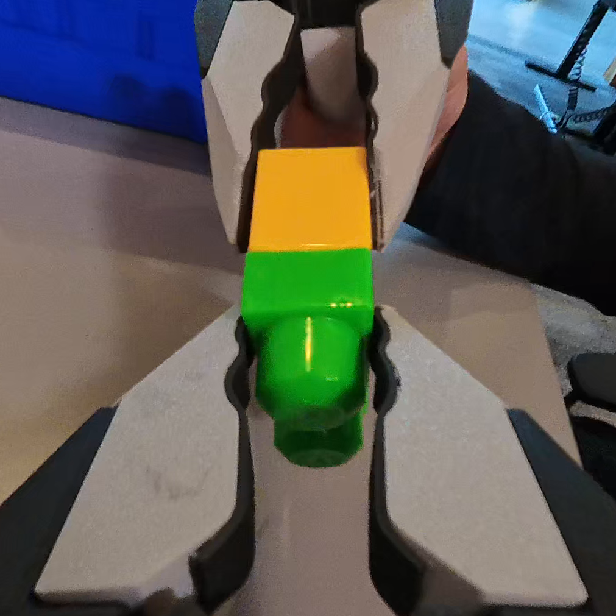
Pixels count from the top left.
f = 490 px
What is the distance between the green block at pixel 307,294 and the spot at pixel 319,538, measured point to point in centimeters?
Approximately 12.1 cm
From this vantage point, how far off is the spot at pixel 223,441 in centimeters?
Approximately 8.5 cm
Next: the spot at pixel 361,570 or the green block at pixel 307,294, which is closer to the camera?
The green block at pixel 307,294
Measure the yellow block at pixel 309,200 to the spot at pixel 169,323, straight line. (Unit: centimeters)
Approximately 14.2 cm
What depth does the camera see the yellow block at pixel 309,200 at in centimeters?
Approximately 13.3 cm
distance the spot at pixel 361,570 and the spot at pixel 223,441
(Unit: centimeters)
Approximately 13.4 cm
What's the depth of the spot at pixel 13,0 in this frame in centimeters?
Approximately 30.2 cm
I'd like to know the distance between the spot at pixel 13,0 and the spot at pixel 206,398. (Unit: centimeters)
Approximately 31.9 cm
